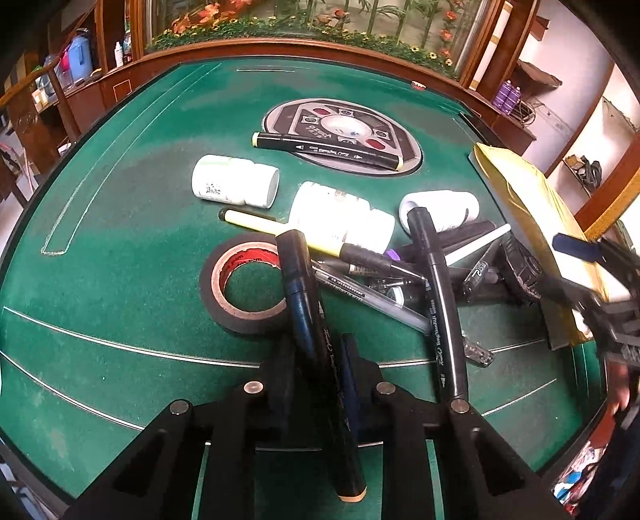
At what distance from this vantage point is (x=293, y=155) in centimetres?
21.1

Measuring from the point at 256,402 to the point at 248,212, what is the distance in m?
0.13

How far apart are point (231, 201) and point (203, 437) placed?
14.5 centimetres

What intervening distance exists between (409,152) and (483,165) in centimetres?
11.3

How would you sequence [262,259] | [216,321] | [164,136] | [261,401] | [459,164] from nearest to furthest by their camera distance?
[261,401]
[216,321]
[262,259]
[164,136]
[459,164]

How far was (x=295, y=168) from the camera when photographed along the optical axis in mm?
201

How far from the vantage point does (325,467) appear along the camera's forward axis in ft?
0.33

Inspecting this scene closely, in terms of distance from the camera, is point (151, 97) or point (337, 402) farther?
point (151, 97)

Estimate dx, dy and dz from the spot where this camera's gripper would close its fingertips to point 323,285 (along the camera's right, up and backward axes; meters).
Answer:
(0.005, 0.029, -0.019)

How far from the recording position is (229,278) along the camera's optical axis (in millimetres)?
142

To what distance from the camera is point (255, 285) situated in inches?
5.65

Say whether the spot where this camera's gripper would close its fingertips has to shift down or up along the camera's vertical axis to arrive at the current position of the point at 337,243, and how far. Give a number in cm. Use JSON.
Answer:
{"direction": "up", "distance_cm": 5.3}

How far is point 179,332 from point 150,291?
0.04 meters

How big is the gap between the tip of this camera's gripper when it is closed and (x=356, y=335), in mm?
25

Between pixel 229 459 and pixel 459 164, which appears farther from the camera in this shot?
pixel 459 164

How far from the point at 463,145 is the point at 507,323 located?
31.5 centimetres

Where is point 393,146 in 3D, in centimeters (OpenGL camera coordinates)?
(9.0, 15.2, -24.9)

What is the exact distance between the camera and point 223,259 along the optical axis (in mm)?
135

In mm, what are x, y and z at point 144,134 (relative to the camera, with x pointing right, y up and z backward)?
(-214, 177, -211)

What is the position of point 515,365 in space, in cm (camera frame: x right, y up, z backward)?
(16.2, -7.3, -14.1)

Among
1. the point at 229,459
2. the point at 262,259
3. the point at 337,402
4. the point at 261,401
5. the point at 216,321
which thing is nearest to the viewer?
the point at 229,459

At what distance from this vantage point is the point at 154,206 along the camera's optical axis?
6.33 inches

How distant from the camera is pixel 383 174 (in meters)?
0.22

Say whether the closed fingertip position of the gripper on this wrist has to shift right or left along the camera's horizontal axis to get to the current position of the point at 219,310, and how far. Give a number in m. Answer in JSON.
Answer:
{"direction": "left", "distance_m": 0.051}

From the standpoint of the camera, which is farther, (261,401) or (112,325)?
(112,325)

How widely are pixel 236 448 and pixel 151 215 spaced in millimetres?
177

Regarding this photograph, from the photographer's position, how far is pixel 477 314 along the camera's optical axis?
0.16 m
